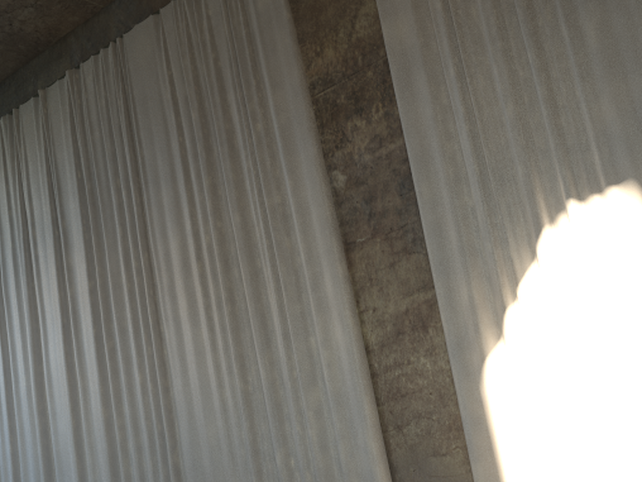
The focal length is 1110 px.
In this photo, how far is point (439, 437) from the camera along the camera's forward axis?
1002cm

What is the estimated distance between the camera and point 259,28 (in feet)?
39.8

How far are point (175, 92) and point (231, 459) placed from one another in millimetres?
4304

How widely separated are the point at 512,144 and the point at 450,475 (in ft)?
9.81

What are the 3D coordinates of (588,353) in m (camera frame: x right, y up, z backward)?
(2.21, -0.93, -9.12)

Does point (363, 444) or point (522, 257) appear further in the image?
point (363, 444)

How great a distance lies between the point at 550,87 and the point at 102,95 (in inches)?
240

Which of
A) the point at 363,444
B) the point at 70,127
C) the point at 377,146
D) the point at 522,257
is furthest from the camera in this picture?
the point at 70,127

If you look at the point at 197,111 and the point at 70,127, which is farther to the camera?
the point at 70,127

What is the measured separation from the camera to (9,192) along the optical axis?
14.6 metres

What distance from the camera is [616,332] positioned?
29.5 feet

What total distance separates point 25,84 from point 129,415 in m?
5.17

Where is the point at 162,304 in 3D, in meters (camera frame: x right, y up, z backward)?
(-1.77, -0.71, -12.37)

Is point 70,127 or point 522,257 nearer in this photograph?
point 522,257

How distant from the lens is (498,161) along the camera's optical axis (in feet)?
32.7

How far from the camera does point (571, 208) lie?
935cm

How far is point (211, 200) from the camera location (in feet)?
39.7

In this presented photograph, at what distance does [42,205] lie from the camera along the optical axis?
14.1m

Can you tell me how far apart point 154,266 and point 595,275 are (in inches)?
212

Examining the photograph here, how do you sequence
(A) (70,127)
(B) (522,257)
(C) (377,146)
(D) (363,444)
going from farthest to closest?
1. (A) (70,127)
2. (C) (377,146)
3. (D) (363,444)
4. (B) (522,257)

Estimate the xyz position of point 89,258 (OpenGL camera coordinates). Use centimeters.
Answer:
(-278, -22, -1334)

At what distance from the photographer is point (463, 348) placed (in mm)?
9834

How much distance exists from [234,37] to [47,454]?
5398 mm
